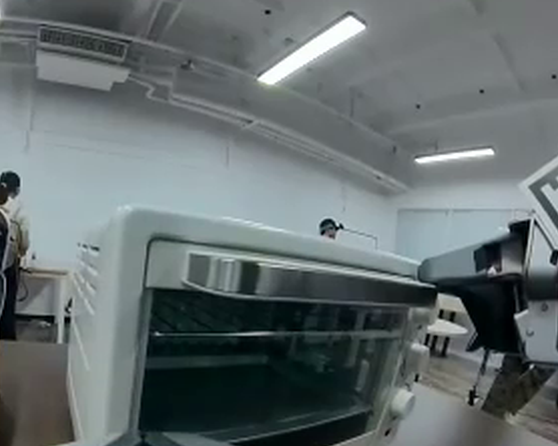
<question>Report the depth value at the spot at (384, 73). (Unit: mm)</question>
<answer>Depth: 4513mm.</answer>
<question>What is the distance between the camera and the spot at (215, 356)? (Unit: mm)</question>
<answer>Its depth is about 430mm.</answer>
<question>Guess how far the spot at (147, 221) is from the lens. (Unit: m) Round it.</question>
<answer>That's 0.17m.</answer>
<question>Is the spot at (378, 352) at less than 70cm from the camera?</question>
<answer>Yep</answer>
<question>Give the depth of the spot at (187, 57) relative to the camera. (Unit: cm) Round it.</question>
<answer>It's 311cm away.</answer>
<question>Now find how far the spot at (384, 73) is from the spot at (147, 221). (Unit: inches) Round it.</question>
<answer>Roughly 200in in a straight line.</answer>
